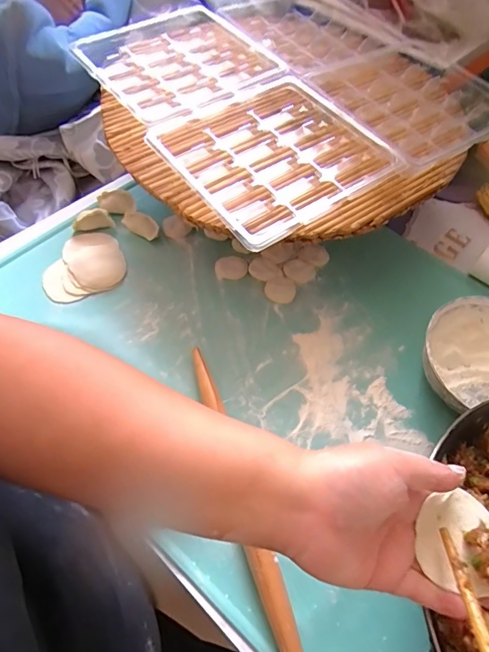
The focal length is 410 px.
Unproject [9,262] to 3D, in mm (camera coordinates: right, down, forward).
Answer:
(-299, -81, 528)

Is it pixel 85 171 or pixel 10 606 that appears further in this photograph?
pixel 85 171

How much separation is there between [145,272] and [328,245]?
9.83 inches

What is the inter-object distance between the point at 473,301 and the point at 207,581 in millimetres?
403

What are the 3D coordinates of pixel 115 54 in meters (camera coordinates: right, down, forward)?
(-0.167, -0.353, 0.545)

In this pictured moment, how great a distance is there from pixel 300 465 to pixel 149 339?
0.299 meters

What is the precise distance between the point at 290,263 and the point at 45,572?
41.6 cm

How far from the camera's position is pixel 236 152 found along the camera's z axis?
481 mm

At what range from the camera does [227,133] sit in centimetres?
50.0

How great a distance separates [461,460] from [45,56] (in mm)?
721

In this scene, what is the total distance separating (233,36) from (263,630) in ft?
2.343

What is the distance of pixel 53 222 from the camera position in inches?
22.31

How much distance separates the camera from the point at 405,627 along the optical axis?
1.120 ft

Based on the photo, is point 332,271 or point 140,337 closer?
point 140,337

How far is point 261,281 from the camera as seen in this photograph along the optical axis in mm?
530

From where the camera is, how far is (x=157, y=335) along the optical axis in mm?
485

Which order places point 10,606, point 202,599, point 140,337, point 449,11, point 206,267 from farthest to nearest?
point 449,11, point 206,267, point 140,337, point 202,599, point 10,606

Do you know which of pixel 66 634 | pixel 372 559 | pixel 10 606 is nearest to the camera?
pixel 10 606

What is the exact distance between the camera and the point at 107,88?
0.530m

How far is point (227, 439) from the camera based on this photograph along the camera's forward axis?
0.226 metres

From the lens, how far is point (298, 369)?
0.466 m

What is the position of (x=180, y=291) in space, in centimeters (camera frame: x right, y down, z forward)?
(-8.1, -4.3, 51.7)

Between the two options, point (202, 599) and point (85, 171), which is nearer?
point (202, 599)
